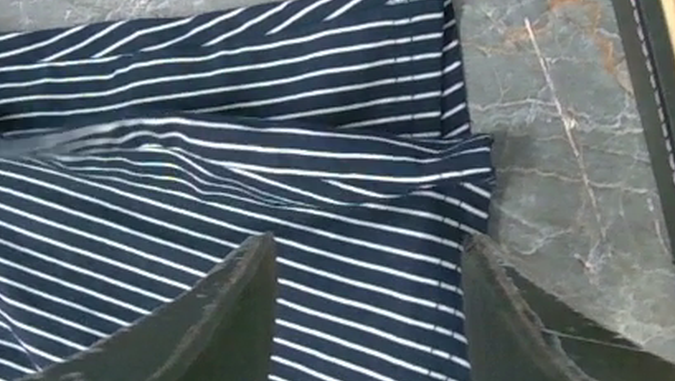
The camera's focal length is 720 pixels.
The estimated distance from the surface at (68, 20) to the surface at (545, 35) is 17.8 centimetres.
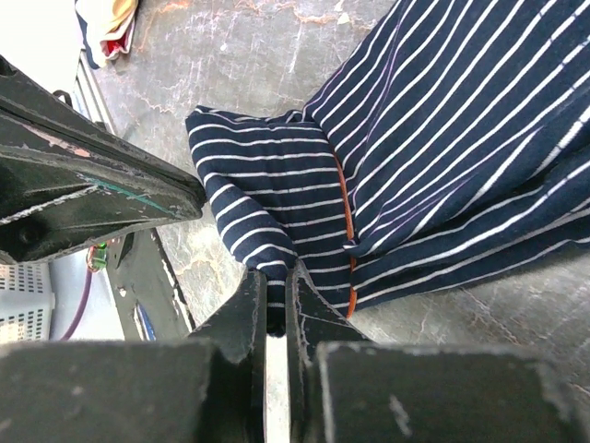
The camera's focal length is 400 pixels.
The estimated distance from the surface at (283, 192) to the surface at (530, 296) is 8.7 centimetres.
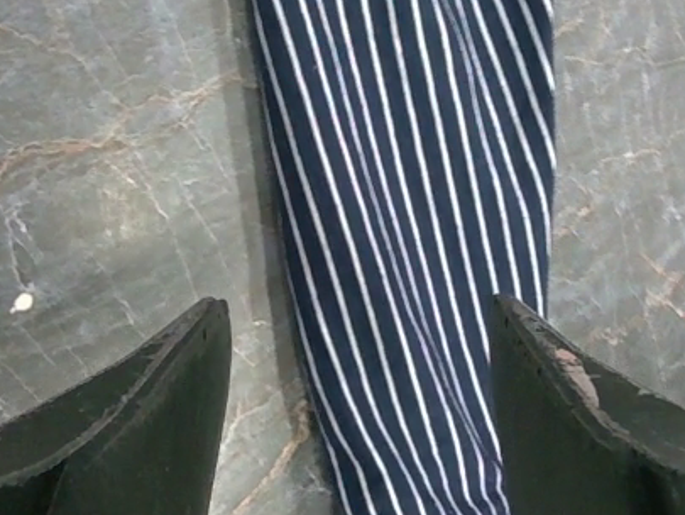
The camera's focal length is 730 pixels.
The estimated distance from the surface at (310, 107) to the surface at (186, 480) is 10.5 centimetres.
